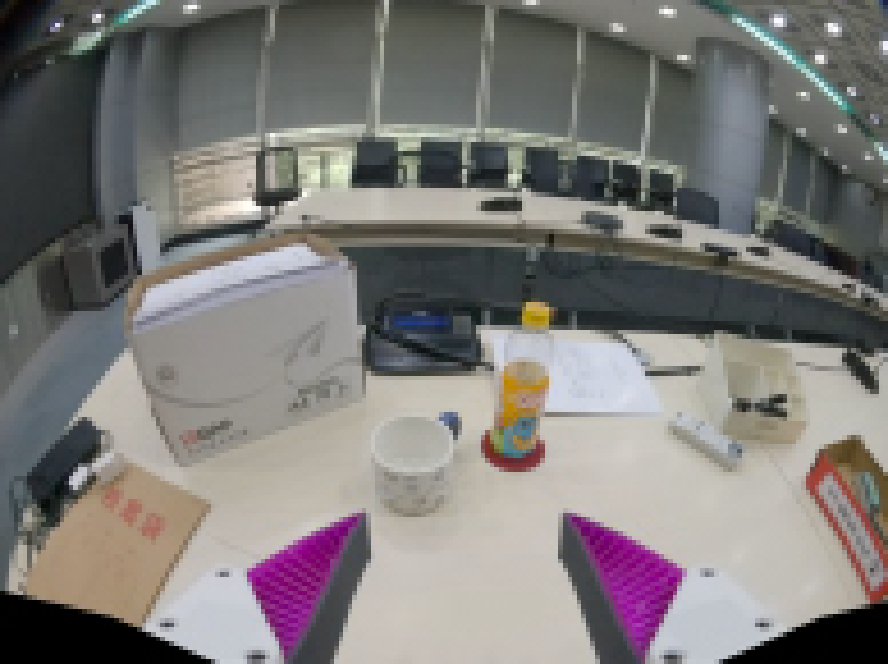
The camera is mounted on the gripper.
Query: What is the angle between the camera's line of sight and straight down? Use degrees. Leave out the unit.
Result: 61
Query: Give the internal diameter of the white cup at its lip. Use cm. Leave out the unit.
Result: 8.7
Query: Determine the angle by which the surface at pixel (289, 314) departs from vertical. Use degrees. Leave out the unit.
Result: 1
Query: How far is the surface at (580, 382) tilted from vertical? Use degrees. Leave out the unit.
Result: 88
